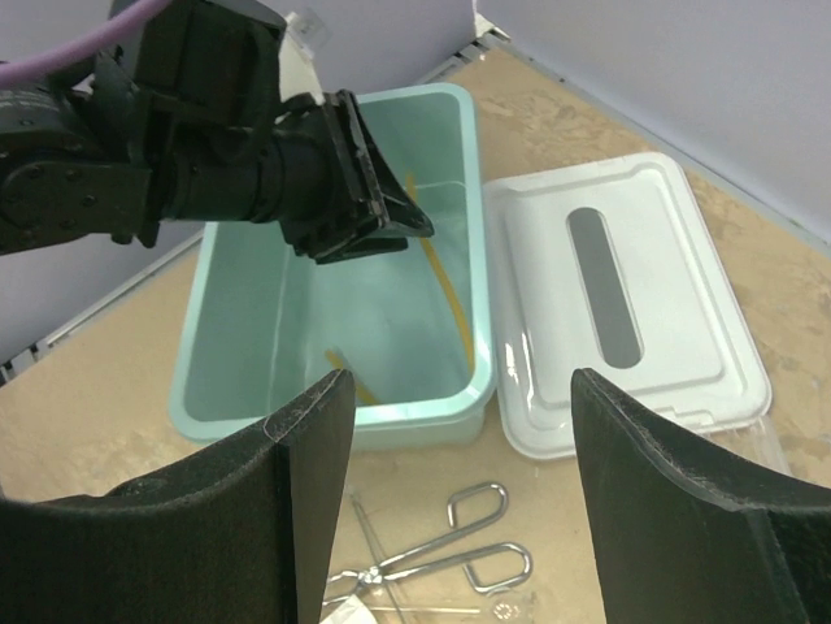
To tow the white lid seen at column 671, row 260 farther from the tubing seen at column 457, row 308, which way should the robot drag it, right or left?
a. right b. left
a
Consider two statements: the white lid seen at column 671, row 260 is to the right of the tubing seen at column 457, row 308, and the white lid seen at column 671, row 260 is to the left of the tubing seen at column 457, row 308. Which statement holds, the second claim or the first claim?
a. the first claim b. the second claim
a
